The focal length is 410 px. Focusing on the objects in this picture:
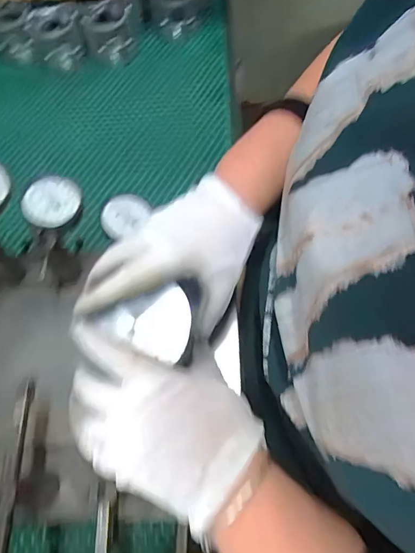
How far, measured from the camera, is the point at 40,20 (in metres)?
0.818

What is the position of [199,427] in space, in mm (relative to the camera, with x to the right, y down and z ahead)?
(-5, 94, 259)

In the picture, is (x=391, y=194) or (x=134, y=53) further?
(x=134, y=53)

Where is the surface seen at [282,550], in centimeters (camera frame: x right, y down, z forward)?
(4.2, 15.1, 23.1)

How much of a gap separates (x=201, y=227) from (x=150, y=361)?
109mm

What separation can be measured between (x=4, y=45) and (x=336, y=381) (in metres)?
0.997

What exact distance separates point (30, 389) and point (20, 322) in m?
0.117

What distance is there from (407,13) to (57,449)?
395 millimetres

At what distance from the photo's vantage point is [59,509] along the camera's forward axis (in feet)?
1.171

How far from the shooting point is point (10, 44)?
86.7 cm

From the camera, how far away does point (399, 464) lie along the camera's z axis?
147mm

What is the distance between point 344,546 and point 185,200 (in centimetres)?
26.1

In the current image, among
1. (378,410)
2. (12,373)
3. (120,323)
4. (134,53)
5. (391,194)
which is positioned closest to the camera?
(378,410)

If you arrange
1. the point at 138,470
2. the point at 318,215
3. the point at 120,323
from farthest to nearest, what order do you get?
the point at 120,323, the point at 138,470, the point at 318,215

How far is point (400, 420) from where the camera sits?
5.83 inches

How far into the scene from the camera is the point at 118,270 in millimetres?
308

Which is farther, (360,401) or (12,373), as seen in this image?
(12,373)

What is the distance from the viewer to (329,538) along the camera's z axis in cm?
23.5

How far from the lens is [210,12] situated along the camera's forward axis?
2.870 ft

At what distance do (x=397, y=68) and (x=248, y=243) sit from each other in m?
0.161

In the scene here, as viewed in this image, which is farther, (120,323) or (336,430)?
(120,323)

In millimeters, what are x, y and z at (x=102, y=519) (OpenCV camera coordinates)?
(-78, 179, 305)

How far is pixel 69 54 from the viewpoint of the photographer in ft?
2.711
